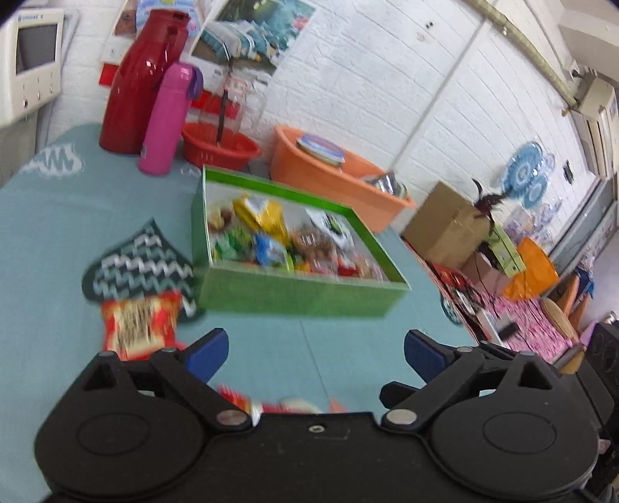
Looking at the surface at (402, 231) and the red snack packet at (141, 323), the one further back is the surface at (402, 231).
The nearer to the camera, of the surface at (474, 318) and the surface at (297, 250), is the surface at (297, 250).
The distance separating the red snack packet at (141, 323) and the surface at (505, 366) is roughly 9 inches.
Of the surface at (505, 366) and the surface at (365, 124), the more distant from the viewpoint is the surface at (365, 124).
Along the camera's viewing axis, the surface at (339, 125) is 27 inches out.
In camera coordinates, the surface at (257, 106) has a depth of 22 inches.
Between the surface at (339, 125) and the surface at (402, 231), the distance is 19 inches.
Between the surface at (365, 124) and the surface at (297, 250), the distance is 20 inches.
